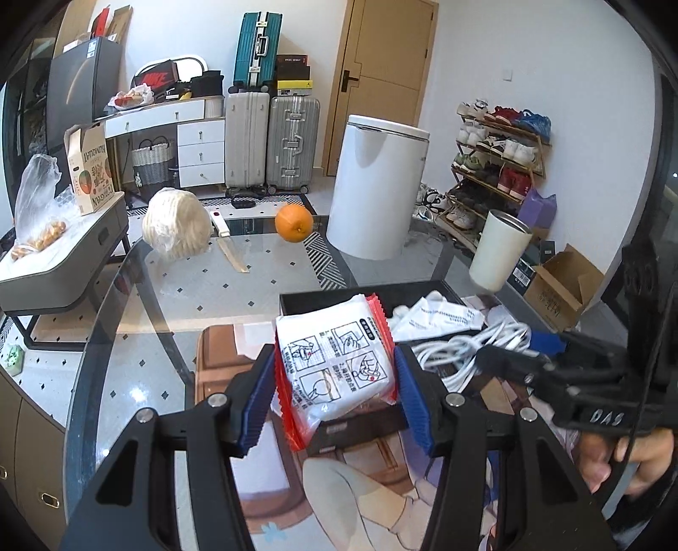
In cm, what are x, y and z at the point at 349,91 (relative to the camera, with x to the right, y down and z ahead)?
(10.0, -168.6, 186.6)

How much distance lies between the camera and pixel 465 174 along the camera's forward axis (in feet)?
5.126

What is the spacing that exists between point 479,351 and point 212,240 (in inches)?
16.28

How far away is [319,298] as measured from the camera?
225 mm

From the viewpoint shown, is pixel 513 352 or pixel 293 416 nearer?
pixel 293 416

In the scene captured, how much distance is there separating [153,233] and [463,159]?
1890mm

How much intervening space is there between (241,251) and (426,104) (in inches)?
102.23

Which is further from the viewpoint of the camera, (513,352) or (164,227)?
(164,227)

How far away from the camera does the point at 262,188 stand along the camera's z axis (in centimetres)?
176.6

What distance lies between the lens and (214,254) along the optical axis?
1.227ft

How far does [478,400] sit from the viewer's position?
229 mm

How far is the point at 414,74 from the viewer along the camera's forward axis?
1859 millimetres

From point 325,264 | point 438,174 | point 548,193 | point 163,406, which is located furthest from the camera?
point 438,174

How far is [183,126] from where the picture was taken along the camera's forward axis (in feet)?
4.241

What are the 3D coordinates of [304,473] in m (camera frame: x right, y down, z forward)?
(-0.026, 0.148, 0.160)

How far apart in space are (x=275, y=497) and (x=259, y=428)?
12.7cm

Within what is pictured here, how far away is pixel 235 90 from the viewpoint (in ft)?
4.240

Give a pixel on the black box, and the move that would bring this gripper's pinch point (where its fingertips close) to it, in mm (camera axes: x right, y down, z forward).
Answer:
[309, 299], offset (-24, -19, 92)
